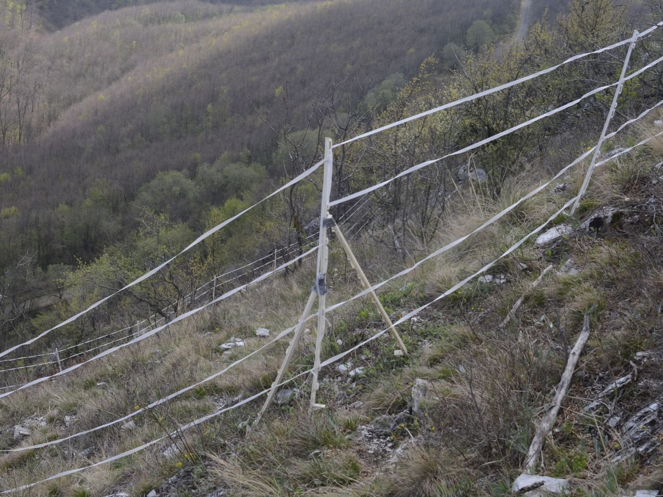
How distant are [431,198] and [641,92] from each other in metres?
3.02

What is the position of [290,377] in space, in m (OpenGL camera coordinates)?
(-0.27, -0.86, -3.74)

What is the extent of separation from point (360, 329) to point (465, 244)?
1.29 metres

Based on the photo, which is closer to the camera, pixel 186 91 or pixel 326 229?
pixel 326 229

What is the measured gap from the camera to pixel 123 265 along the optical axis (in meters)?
28.2

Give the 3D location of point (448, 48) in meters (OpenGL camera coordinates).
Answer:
(12.67, 21.76, -61.27)

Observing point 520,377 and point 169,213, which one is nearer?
point 520,377

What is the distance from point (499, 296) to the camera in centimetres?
359

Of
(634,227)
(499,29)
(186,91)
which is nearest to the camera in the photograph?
(634,227)

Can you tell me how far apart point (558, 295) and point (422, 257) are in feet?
6.31

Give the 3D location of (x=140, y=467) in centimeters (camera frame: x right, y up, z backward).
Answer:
(-119, -136, -348)

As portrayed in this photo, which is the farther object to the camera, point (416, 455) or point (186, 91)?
point (186, 91)

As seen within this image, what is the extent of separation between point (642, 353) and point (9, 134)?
88830 mm

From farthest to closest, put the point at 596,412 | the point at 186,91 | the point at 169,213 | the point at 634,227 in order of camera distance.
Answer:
1. the point at 186,91
2. the point at 169,213
3. the point at 634,227
4. the point at 596,412

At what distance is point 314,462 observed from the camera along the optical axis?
2.72 metres

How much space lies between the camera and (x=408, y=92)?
72.3 feet

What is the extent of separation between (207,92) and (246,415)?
3043 inches

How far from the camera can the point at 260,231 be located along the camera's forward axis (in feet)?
87.9

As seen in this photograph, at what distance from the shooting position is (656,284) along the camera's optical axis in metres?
2.70

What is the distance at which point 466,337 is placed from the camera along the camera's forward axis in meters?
3.28

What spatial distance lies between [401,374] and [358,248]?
4.76 metres

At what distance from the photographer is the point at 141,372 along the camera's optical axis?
18.9 ft

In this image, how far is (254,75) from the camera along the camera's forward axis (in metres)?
76.7
